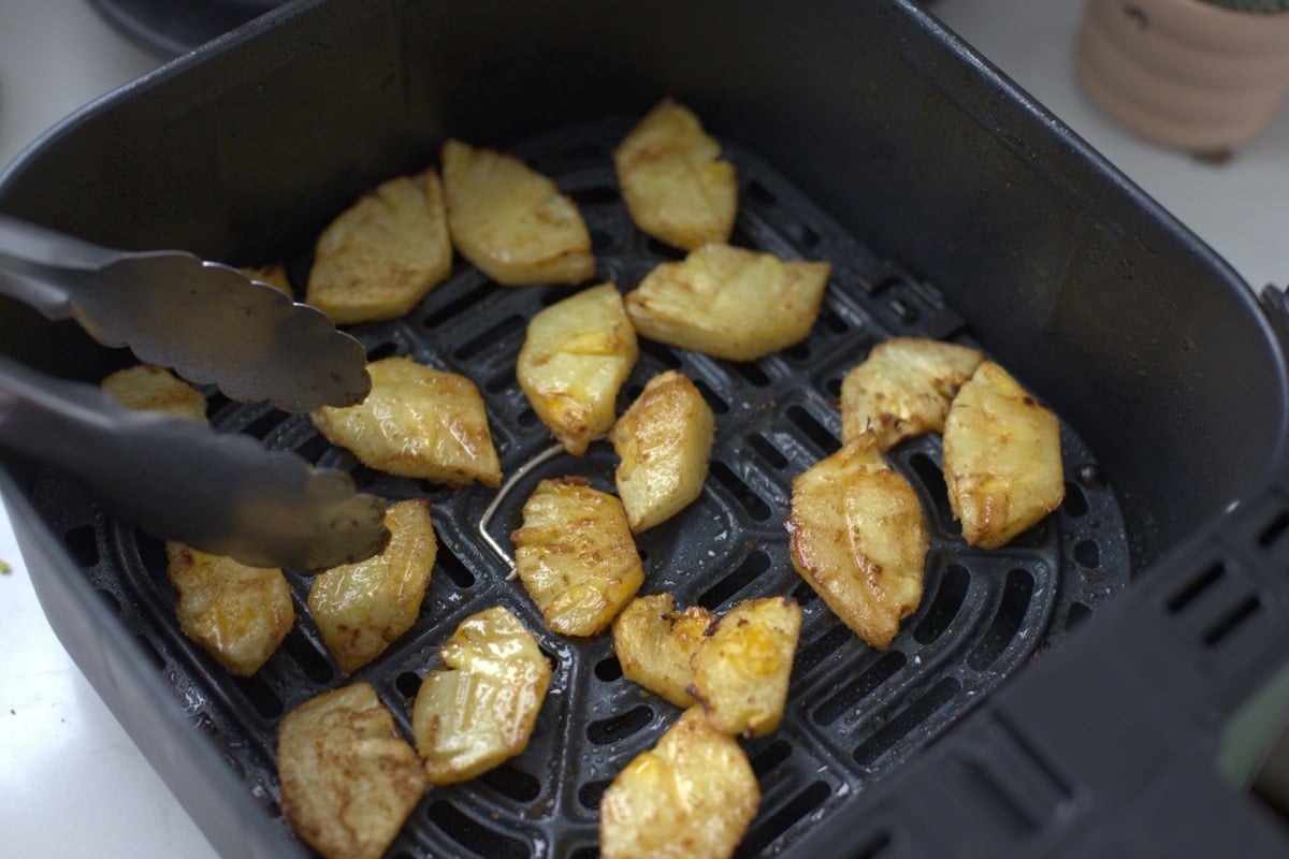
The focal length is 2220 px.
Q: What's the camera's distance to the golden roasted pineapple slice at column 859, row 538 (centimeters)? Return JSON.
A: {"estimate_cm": 52.2}
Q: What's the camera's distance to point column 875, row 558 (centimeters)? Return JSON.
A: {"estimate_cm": 51.9}
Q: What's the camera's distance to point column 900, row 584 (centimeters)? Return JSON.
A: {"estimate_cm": 51.7}
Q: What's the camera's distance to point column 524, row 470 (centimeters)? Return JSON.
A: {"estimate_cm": 54.7}
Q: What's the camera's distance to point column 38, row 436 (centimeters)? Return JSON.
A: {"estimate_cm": 43.0}
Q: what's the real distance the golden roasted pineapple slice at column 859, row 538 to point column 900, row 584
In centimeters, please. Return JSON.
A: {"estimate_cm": 1.5}
